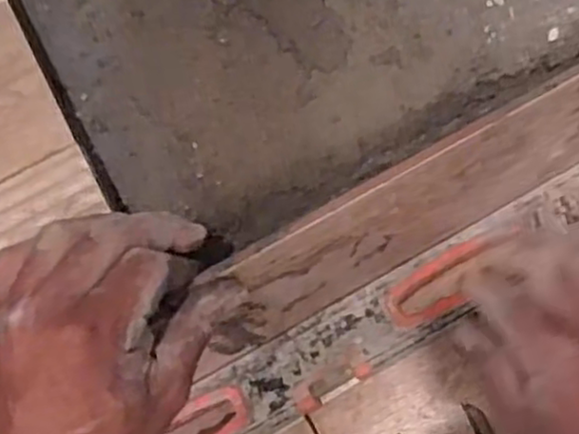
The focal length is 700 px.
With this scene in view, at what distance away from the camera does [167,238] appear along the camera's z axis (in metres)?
0.354

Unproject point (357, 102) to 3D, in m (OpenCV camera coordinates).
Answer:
(0.040, -0.065, 0.400)

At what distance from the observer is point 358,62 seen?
1.319 ft

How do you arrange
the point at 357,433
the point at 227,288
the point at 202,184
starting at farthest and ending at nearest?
the point at 357,433
the point at 202,184
the point at 227,288

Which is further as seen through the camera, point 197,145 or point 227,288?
point 197,145

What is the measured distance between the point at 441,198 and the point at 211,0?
7.03 inches

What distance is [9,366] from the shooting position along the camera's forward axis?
1.017ft

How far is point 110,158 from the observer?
41.1 cm

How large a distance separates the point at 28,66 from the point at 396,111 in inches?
7.71

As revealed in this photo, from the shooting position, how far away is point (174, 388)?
33.5 centimetres

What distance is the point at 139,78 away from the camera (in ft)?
1.389

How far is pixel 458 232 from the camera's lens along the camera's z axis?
51.7cm

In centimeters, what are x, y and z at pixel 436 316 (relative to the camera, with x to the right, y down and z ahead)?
(11.0, 7.5, 51.0)

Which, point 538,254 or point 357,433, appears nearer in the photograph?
point 538,254

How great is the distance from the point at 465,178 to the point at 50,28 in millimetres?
253

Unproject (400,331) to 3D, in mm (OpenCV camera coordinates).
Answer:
(84, 86, 515)

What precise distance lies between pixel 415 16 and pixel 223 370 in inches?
11.53

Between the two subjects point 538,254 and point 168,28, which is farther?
point 168,28

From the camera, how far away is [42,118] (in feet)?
1.291

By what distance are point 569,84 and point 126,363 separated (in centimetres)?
25.6

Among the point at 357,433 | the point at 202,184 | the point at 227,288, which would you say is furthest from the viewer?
the point at 357,433

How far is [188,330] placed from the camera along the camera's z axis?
1.142ft

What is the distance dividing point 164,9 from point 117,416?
239 mm
